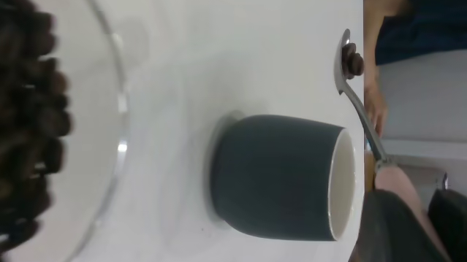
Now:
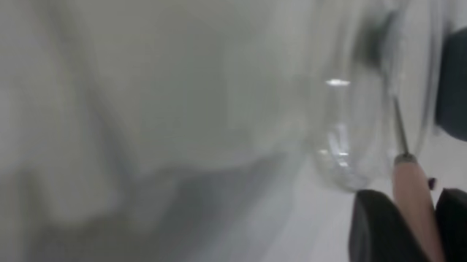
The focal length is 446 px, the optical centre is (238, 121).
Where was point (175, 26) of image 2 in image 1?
out of view
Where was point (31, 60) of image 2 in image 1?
out of view
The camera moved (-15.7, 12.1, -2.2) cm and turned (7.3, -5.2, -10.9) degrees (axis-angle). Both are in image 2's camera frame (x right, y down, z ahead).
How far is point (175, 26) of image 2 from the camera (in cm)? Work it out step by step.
In image 1: out of view, so can't triangulate
Depth ≈ 9.8 cm
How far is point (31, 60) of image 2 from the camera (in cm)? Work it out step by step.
In image 1: out of view, so can't triangulate
Depth ≈ 7.3 cm
